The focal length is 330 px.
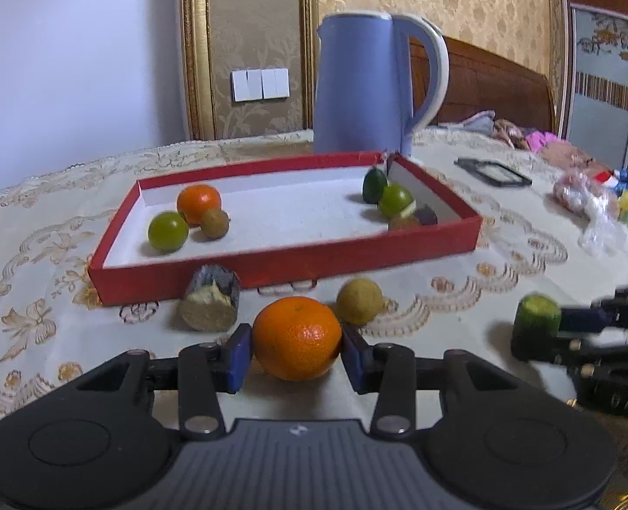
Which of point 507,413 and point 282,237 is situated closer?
point 507,413

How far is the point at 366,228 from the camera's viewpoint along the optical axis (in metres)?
0.31

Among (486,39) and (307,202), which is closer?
(307,202)

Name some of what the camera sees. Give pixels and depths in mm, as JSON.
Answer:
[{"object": "orange", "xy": [297, 338], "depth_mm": 136}, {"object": "red tray", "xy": [286, 262], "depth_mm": 223}, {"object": "bench", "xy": [23, 307], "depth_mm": 192}]

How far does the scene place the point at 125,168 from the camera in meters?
0.49

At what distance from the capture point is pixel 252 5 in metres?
0.72

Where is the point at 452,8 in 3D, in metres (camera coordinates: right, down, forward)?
(0.672, -1.154, 1.103)

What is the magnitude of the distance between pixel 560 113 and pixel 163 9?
3.06m

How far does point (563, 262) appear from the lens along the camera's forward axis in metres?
0.26

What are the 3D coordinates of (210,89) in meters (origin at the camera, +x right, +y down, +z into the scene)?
(-0.279, -0.455, 0.779)

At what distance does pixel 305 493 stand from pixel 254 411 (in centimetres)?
11.6

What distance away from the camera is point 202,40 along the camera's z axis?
2.266 feet

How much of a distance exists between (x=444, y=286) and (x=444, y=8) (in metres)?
1.52

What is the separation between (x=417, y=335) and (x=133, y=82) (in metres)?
0.95

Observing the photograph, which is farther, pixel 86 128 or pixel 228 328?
pixel 86 128

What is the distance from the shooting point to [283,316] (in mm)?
142

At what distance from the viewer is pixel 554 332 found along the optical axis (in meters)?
0.16

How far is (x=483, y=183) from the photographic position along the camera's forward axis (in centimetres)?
43.4
